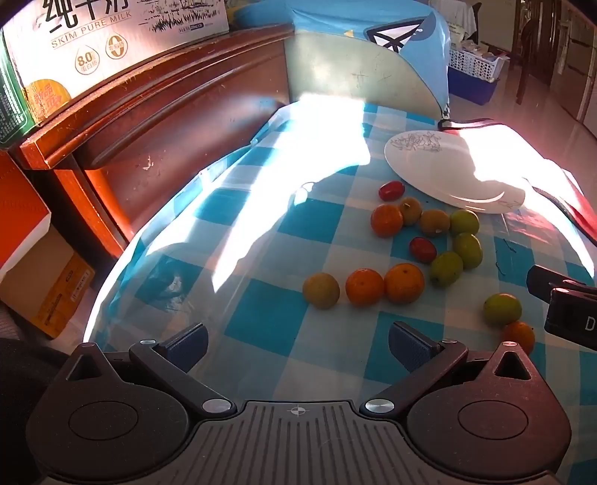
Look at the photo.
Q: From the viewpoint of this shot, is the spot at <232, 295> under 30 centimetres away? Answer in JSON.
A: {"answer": true}
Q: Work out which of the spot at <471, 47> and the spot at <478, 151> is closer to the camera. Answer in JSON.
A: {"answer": "spot at <478, 151>"}
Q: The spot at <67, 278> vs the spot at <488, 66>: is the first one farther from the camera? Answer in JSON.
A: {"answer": false}
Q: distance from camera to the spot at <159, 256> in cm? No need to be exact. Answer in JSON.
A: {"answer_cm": 27}
